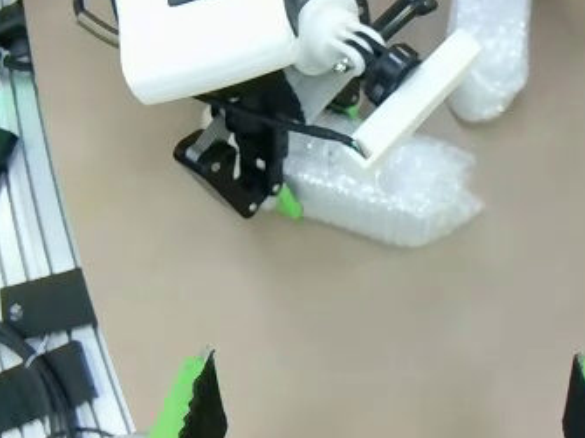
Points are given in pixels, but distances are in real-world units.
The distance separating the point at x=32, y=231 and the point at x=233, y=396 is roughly 353 mm.
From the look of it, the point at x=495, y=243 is 425 mm from the camera.
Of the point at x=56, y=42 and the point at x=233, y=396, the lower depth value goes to the point at x=233, y=396.
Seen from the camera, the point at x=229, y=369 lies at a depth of 431 mm.
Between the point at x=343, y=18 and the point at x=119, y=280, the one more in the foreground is the point at x=343, y=18.
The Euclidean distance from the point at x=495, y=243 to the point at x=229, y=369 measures 205 mm.
